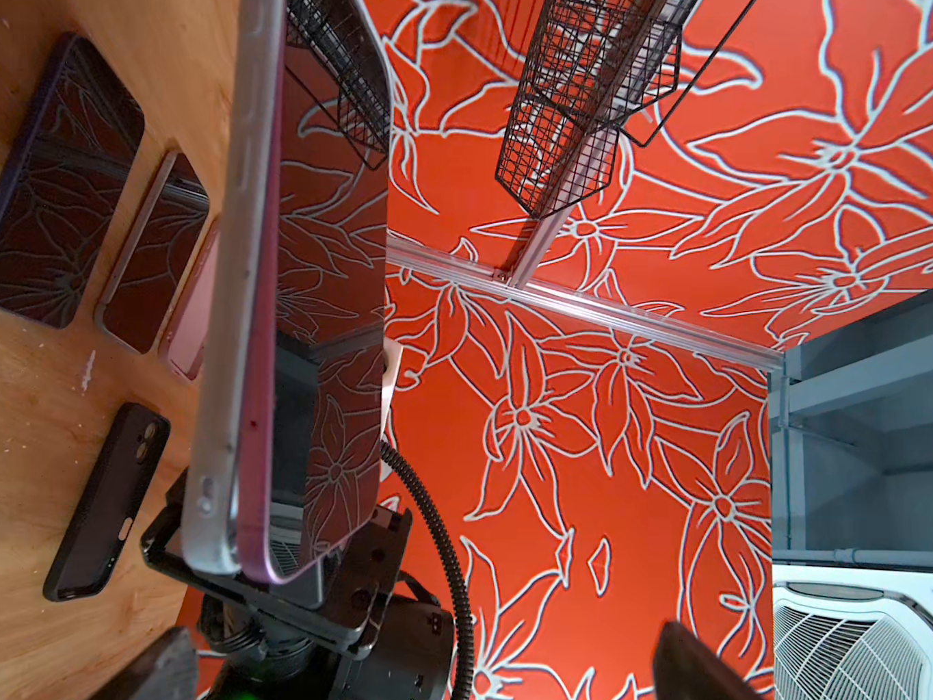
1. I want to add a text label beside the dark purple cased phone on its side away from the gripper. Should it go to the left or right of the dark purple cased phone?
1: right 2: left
2
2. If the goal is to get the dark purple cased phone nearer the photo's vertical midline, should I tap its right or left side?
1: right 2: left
2
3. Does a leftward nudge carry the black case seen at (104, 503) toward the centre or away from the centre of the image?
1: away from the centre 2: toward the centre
1
